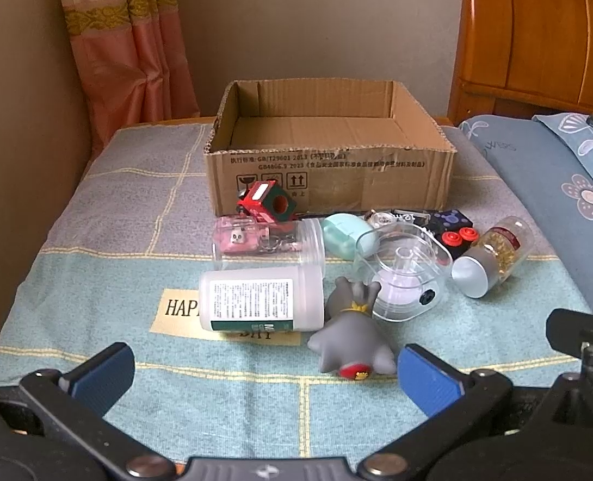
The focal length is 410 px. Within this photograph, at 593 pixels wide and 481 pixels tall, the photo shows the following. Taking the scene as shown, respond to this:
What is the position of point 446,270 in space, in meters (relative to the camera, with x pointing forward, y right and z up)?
(0.363, 0.141, -0.027)

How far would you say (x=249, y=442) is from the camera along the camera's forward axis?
23.8 cm

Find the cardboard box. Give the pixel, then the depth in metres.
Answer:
(329, 172), 0.388 metres

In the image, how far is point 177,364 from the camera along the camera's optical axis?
283 mm

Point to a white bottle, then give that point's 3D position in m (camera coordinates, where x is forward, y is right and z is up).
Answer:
(261, 298), at (0.261, -0.023, -0.037)

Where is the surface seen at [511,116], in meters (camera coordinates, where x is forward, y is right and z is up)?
(0.911, 0.562, 0.321)

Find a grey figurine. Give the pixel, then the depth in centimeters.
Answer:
[351, 337], 25.6 centimeters

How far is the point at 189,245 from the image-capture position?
389mm

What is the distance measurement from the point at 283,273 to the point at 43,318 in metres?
0.22

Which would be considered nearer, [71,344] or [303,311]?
[303,311]

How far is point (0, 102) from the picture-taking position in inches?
19.99

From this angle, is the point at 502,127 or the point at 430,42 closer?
the point at 502,127

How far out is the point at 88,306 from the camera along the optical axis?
0.32 metres

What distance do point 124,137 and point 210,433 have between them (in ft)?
1.59

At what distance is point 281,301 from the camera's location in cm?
26.0

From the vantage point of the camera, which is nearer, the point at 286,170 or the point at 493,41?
the point at 286,170

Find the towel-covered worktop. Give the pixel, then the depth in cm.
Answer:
[98,278], 35.1 cm

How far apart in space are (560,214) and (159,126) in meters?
0.70

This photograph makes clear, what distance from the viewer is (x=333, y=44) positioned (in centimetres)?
100.1

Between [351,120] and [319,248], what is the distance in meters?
0.34

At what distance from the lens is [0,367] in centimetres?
26.2

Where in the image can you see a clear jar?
[269, 242]

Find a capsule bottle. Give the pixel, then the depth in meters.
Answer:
[498,256], 0.321 meters
